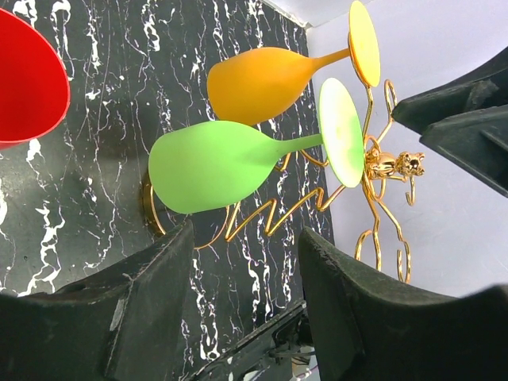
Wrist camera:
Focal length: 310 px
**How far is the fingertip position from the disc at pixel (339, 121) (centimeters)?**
About 11 cm.

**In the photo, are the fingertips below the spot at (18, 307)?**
No.

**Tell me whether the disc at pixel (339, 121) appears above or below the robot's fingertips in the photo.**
The disc at pixel (339, 121) appears above the robot's fingertips in the photo.

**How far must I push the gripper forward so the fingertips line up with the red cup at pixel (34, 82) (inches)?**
5 in forward.

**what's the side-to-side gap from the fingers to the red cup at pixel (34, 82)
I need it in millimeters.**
Best guess: 157 mm left.

